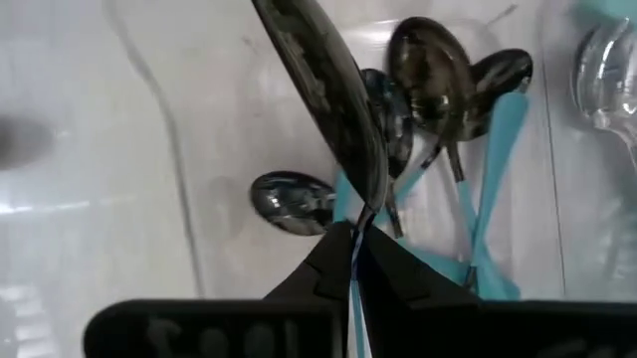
**Question:** For the log: distance between the bowl at (323,94) and point (563,225)?
a: 399 mm
b: 201 mm
**Answer:** b

**Question:** Can you measure point (212,327) to point (112,152)?
a: 103 mm
b: 200 mm
**Answer:** b

**Question:** Please report the distance between the lens and the bowl at (323,94).
a: 124 mm
b: 84 mm
c: 58 mm
**Answer:** b

**Question:** Figure out whether point (112,152) or point (212,327) is nearer the camera.
a: point (112,152)
b: point (212,327)
**Answer:** b

**Question:** the depth at point (104,95)?
a: 375 mm
b: 743 mm
c: 189 mm
d: 96 mm
**Answer:** c

**Question:** Between point (163,248) and point (502,189), what's the distance?
a: 215 mm
b: 130 mm
**Answer:** a

**Question:** What's the range from the camera to point (502,189)?
a: 200 mm
b: 106 mm
**Answer:** a

**Question:** Range to point (556,81)?
a: 119 mm
b: 191 mm
**Answer:** b

